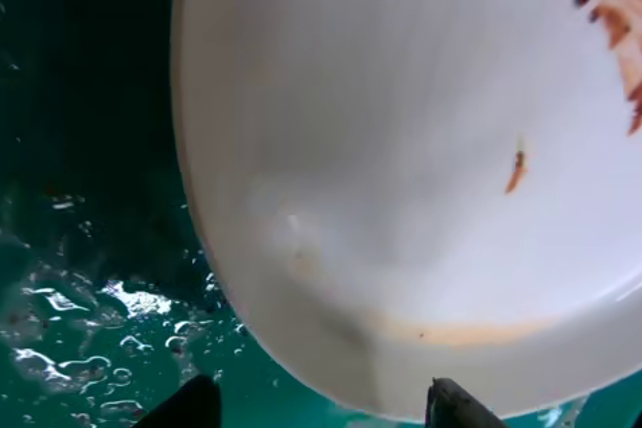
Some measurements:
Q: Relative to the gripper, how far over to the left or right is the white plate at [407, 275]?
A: Right by 2.5 centimeters.
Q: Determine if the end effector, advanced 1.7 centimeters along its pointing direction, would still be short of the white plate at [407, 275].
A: Yep.
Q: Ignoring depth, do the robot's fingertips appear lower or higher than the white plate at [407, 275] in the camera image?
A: Lower.
